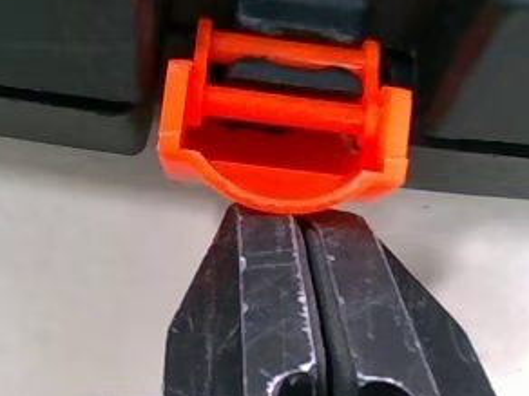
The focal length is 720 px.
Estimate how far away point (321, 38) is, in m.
0.076
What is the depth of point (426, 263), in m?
0.119
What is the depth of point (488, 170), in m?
0.091
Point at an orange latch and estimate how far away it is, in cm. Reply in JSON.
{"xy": [283, 123], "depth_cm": 7.9}
